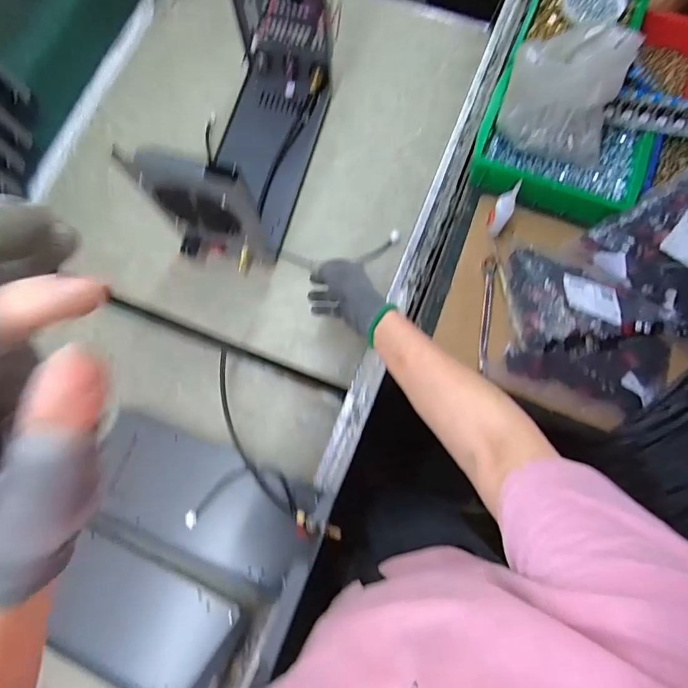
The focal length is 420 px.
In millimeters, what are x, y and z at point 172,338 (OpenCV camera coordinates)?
(-275, -9, 678)

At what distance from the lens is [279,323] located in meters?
0.680

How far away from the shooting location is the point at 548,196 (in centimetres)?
71.2

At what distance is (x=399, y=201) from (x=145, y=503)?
624 millimetres

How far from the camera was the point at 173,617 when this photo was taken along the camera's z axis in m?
0.584

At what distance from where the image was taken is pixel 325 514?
59.9 cm

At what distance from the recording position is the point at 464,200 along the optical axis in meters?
0.732

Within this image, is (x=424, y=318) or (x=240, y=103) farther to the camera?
(x=240, y=103)

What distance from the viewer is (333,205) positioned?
0.739 meters

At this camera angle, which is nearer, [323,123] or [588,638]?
[588,638]

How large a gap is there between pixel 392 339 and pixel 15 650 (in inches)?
14.71

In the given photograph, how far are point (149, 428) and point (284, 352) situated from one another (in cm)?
22.9

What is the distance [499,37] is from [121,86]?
2.425 feet

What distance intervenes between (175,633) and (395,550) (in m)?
0.322

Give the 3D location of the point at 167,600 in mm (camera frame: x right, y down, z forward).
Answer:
(-244, 356, 589)

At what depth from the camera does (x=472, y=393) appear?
0.394m

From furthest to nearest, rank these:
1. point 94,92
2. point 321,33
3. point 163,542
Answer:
point 94,92
point 321,33
point 163,542

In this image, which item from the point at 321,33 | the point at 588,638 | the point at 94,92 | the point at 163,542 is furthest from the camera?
the point at 94,92

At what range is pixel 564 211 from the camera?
71.9cm

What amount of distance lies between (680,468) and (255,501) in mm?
682

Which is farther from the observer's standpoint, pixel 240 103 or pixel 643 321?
pixel 240 103

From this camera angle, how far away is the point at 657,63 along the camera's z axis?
0.834 m

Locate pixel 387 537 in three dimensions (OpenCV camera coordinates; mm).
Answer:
(59, 261, 574)
